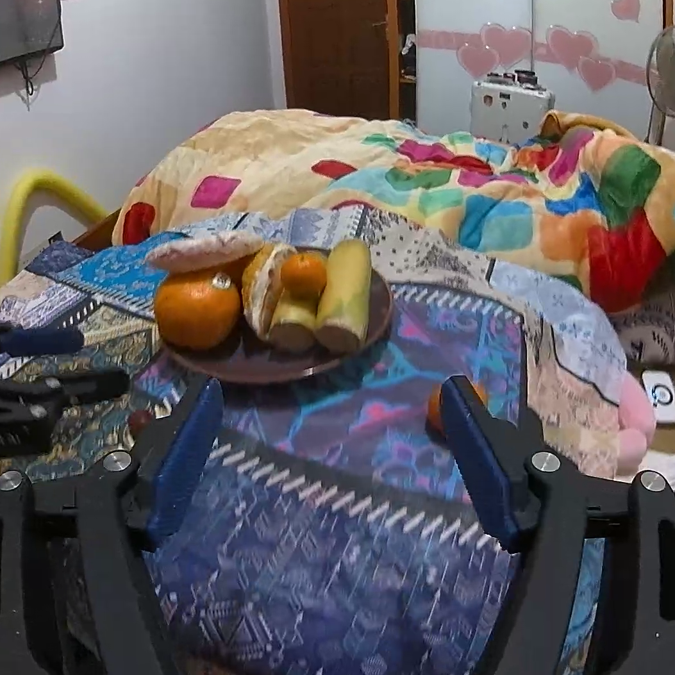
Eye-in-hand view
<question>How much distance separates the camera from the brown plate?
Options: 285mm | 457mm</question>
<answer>285mm</answer>
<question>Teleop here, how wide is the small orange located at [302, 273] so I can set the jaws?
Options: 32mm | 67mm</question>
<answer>32mm</answer>
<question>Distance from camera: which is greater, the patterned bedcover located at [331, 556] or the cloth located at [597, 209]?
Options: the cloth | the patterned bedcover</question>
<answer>the cloth</answer>
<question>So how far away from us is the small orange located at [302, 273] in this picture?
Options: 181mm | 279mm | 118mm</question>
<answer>279mm</answer>
